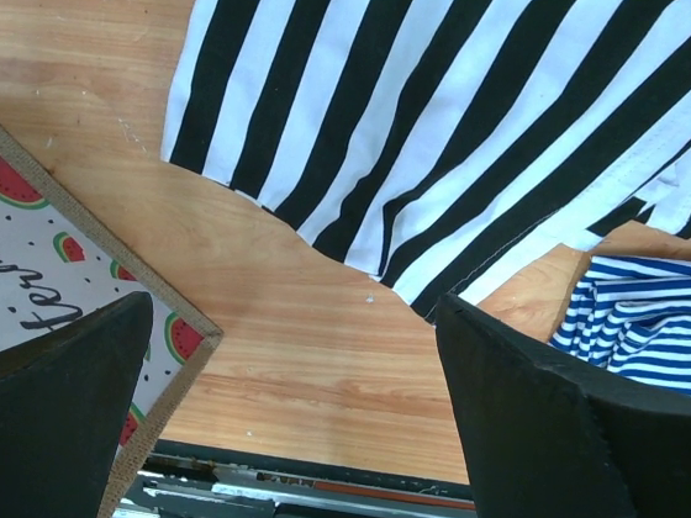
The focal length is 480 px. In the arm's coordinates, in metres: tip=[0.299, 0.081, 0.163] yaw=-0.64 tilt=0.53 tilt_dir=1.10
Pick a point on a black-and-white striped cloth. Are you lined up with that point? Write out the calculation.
Black-and-white striped cloth: pixel (446, 115)
Spot straight below the gripper: (322, 204)
Offset right in the picture ≈ 0.062 m
Offset up in the picture ≈ 0.050 m
Picture right, in the arm's axes = (cos(yaw), sin(yaw)) = (cos(-0.64), sin(-0.64)) = (0.802, -0.597)
Picture up, in the arm's axes = (-sin(yaw), cos(yaw)) = (0.597, 0.802)
Move = offset right * picture right + offset up * picture up = 0.062 * (0.802, -0.597) + 0.050 * (0.597, 0.802) = (0.080, 0.003) m
New position = tip + move = (0.299, 0.081) + (0.080, 0.003) = (0.379, 0.084) m
Length of the move = sqrt(0.080^2 + 0.003^2) = 0.080 m
Lined up (within 0.02 m)? 0.080 >= 0.02, so no
